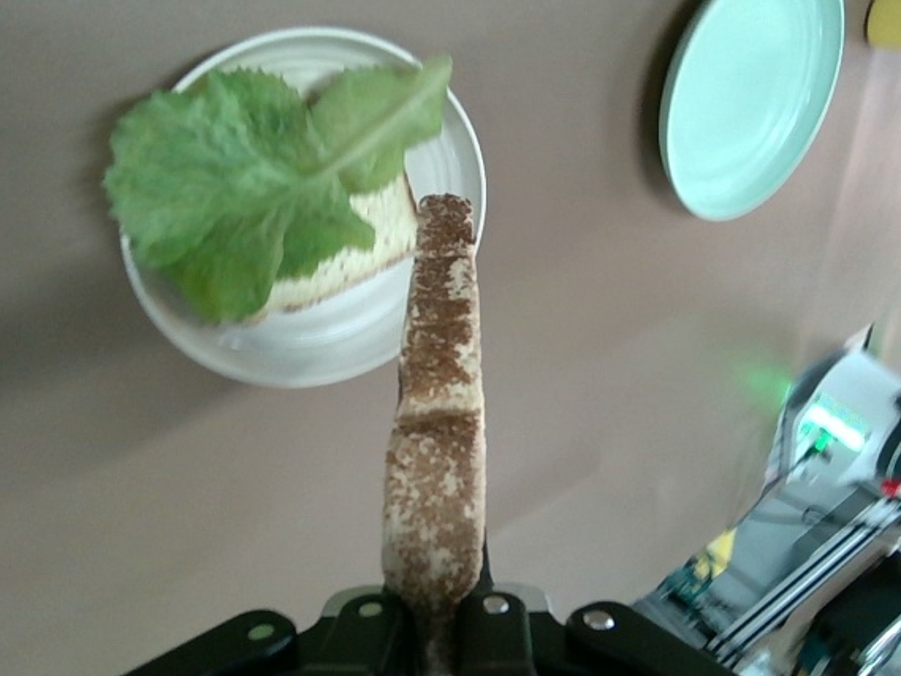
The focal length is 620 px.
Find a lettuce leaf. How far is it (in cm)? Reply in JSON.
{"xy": [250, 187], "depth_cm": 28.5}
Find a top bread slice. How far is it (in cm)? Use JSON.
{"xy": [434, 464], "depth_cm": 12.3}
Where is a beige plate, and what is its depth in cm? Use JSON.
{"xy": [288, 356], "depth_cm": 36.9}
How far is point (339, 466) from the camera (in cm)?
44.9
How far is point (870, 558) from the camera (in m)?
1.61
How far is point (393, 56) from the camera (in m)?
0.31
